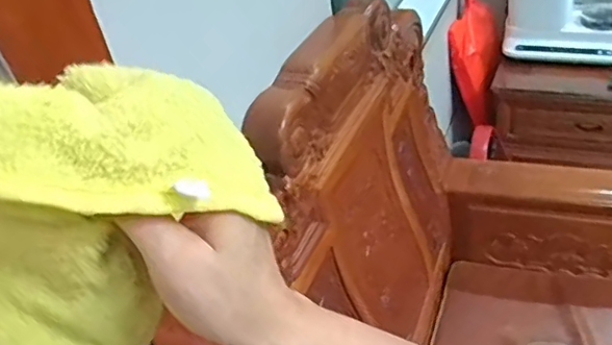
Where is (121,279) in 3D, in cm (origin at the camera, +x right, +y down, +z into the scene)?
(-8.6, 5.1, 29.3)

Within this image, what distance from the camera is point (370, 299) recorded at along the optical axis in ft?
2.954

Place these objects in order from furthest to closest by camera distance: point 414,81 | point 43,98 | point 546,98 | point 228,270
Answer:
point 546,98, point 414,81, point 228,270, point 43,98

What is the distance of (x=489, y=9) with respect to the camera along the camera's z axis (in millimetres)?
1625

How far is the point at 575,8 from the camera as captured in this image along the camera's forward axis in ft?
5.100

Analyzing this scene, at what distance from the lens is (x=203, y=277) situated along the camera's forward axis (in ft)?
0.875

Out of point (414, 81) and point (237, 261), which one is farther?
point (414, 81)

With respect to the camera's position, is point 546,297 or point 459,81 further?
point 459,81

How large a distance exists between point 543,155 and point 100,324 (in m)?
1.523

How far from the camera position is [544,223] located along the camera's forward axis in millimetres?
1133

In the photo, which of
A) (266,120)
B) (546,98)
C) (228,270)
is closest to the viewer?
(228,270)

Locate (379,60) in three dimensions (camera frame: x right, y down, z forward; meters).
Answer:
(0.115, -0.172, 0.907)

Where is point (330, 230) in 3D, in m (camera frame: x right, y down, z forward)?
(0.035, 0.078, 0.795)

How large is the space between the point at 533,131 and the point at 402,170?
716 mm

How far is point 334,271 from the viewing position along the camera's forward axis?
2.681 feet

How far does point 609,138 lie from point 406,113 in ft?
2.518

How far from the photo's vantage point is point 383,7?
89.5cm

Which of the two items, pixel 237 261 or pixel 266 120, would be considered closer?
pixel 237 261

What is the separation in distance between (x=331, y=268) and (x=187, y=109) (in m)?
0.554

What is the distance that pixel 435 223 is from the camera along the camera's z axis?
1.150 meters

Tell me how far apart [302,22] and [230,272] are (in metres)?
0.693

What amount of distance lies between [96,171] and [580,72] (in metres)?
1.540

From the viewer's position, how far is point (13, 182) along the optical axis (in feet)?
0.750
